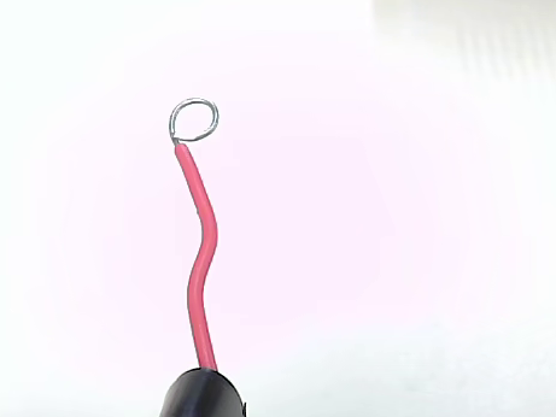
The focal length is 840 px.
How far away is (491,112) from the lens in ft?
0.872

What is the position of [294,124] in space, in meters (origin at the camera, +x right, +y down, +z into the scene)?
(0.005, -0.027, 0.268)

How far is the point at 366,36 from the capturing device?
11.10 inches

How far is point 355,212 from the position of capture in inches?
9.93

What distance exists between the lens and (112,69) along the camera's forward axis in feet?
0.927

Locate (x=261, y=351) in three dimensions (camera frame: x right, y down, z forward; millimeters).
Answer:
(-5, 41, 235)

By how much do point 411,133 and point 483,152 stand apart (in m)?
0.024

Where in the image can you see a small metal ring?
[195, 117]

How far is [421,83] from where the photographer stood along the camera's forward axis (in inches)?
10.71

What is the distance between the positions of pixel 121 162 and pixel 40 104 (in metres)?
0.041

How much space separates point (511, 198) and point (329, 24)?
0.291 feet

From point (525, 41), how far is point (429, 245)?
8.8 cm

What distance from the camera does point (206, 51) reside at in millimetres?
283

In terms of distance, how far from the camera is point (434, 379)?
22.8 centimetres

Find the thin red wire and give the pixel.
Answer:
(203, 253)

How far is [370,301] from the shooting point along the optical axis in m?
0.239
